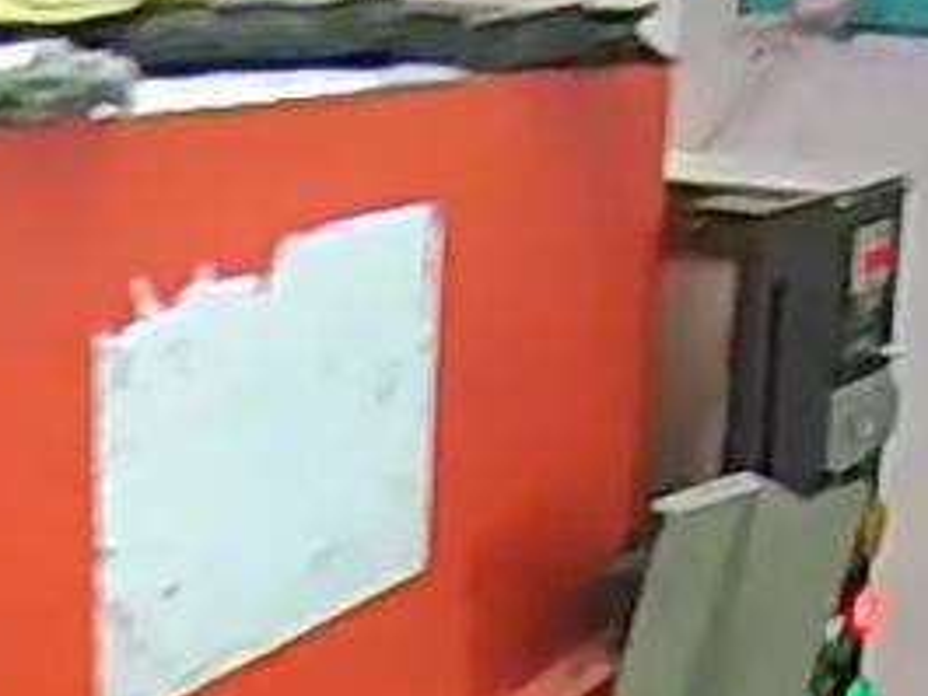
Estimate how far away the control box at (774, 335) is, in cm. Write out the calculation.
Endpoints: (790, 183), (790, 489)
True size ≈ 18.3 cm
Size in the image = 489 − 183 = 306 px
Focal length ≈ 2180 px
Distance from the camera = focal length × true size ÷ size in the image = 2180 × 18.3 ÷ 306 = 130.4 cm
